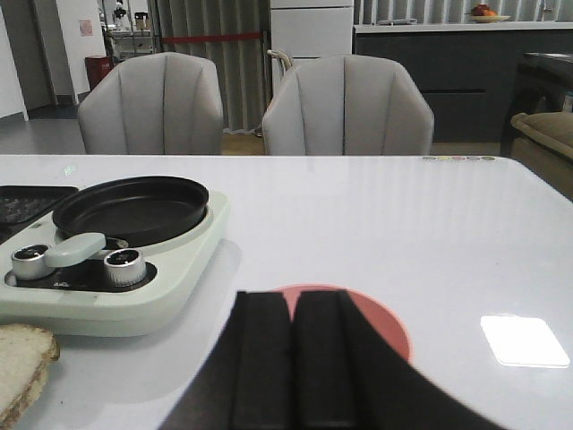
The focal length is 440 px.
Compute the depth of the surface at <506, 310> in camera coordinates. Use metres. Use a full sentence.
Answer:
From where the picture was taken, the surface at <506, 310> is about 0.431 m away.
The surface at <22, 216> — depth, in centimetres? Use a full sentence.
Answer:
From the lens, the surface at <22, 216> is about 53.0 cm away.
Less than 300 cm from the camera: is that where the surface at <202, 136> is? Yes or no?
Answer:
yes
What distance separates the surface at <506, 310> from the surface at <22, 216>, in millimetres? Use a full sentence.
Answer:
Taking depth into account, the surface at <506, 310> and the surface at <22, 216> are 543 mm apart.
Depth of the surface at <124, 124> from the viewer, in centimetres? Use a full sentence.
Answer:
The depth of the surface at <124, 124> is 151.2 cm.
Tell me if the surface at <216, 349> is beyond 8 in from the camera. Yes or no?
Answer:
no
